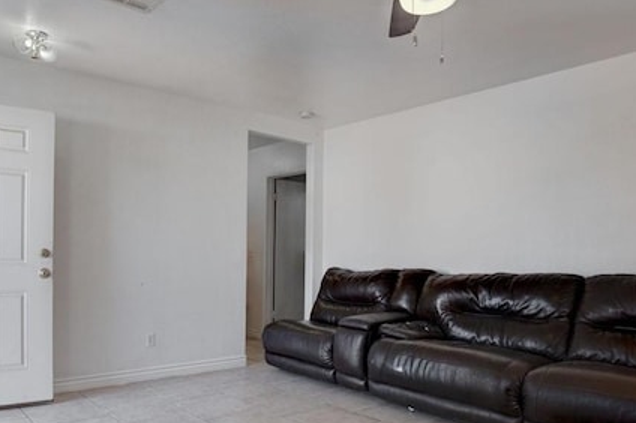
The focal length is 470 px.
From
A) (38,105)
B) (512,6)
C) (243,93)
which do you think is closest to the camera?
(512,6)

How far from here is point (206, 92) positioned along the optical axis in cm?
400

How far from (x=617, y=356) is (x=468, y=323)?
0.90 metres

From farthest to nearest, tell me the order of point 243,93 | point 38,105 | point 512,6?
point 243,93 → point 38,105 → point 512,6

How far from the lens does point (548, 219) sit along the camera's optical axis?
3690 mm

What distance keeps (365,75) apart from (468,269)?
5.84ft

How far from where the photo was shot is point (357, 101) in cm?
433

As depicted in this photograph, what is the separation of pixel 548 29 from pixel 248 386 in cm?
316

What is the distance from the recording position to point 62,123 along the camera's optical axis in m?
3.40

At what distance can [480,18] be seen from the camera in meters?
2.85

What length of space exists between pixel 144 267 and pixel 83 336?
0.72 meters

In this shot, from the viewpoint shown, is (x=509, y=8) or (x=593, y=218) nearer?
(x=509, y=8)

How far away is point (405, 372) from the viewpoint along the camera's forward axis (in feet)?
10.2

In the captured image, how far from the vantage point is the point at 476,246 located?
4.06 meters

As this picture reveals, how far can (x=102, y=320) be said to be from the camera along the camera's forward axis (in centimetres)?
348

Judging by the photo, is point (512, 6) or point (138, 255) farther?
point (138, 255)

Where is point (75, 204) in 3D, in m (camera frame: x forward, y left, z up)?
(3.40, 1.84, 0.05)

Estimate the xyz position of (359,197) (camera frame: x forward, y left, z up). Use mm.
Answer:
(4938, -397, 136)

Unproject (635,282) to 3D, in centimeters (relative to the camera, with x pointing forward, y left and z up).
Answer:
(300, -183, -43)

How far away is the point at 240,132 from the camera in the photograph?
4.53 meters

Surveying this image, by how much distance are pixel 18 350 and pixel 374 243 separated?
126 inches

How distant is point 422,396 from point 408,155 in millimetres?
2286
